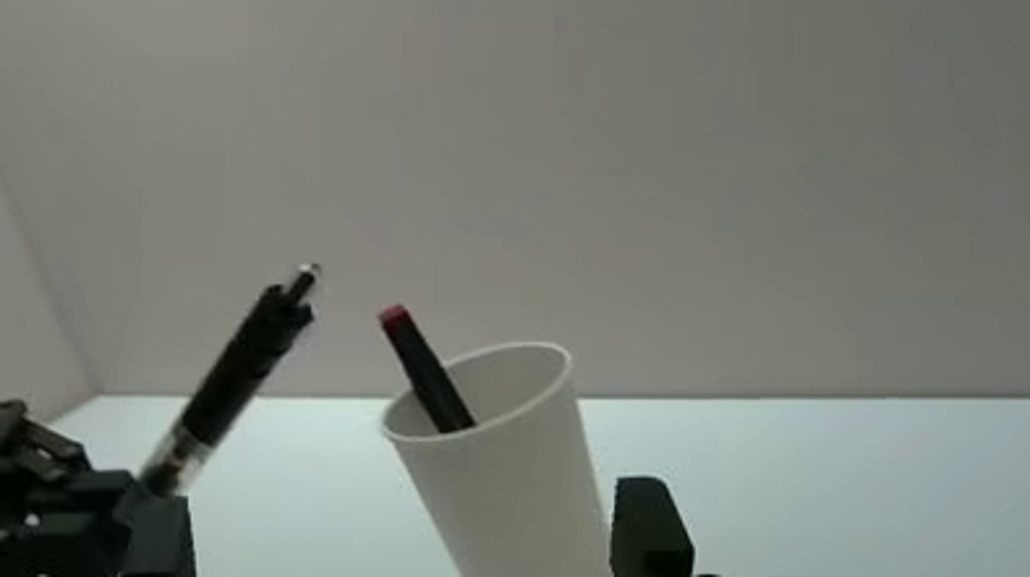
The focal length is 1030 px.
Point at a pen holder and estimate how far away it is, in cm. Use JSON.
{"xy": [508, 489], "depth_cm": 41.7}
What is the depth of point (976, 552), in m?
0.408
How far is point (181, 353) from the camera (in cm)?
96.2
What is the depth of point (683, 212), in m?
0.578
